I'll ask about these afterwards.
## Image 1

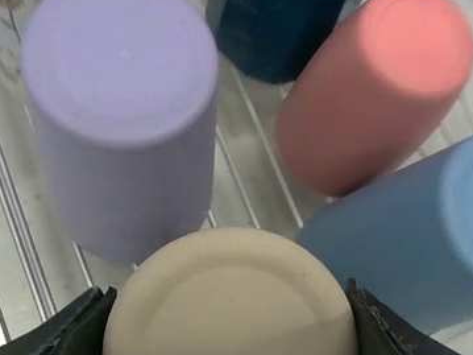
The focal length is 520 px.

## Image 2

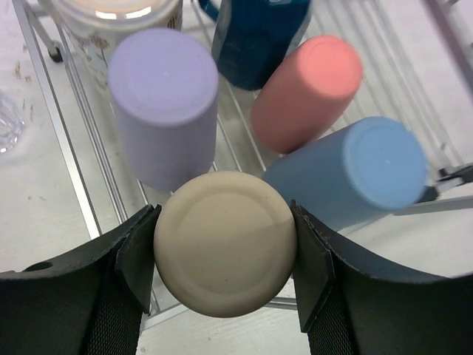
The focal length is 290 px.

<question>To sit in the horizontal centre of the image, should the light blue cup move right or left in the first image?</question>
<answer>left</answer>
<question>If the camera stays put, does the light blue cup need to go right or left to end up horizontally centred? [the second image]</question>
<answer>left</answer>
